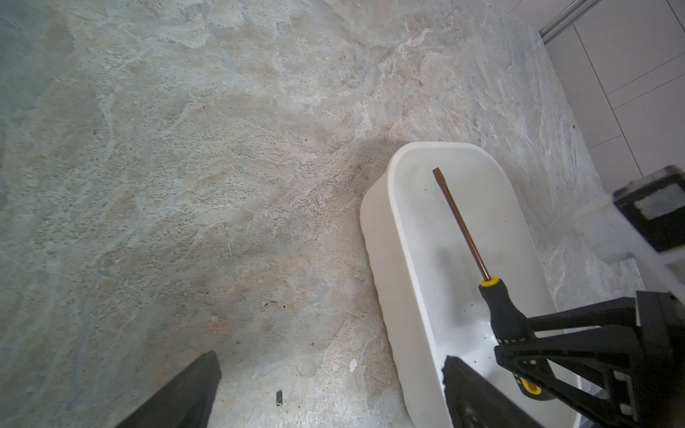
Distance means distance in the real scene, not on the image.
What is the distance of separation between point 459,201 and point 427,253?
78 mm

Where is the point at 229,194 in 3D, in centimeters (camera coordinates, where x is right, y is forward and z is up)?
(-8.7, 19.4, 1.6)

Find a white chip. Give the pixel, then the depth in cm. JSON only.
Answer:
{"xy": [353, 365], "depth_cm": 20.3}

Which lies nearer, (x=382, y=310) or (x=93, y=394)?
(x=93, y=394)

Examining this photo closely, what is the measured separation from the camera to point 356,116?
0.904 feet

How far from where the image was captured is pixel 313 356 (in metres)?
0.191

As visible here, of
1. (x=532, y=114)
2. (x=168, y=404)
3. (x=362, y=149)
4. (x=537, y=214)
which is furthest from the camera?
(x=532, y=114)

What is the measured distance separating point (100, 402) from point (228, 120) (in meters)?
0.196

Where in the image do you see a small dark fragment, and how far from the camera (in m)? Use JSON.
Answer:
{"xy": [278, 396], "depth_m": 0.174}

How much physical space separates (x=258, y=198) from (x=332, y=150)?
3.57 inches

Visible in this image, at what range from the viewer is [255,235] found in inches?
7.66

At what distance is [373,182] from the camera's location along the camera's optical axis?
0.863 feet

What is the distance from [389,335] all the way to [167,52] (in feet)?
0.969

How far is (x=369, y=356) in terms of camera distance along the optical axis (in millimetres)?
210

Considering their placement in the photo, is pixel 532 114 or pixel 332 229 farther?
pixel 532 114

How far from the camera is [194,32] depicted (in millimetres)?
214

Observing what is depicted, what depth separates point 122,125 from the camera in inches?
6.83

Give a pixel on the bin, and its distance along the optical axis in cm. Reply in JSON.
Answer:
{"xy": [378, 229], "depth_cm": 20.2}

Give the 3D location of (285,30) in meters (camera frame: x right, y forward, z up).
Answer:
(-0.057, 0.260, 0.189)

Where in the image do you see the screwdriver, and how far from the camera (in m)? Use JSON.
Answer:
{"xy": [500, 307], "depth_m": 0.204}

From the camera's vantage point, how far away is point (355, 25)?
12.38 inches
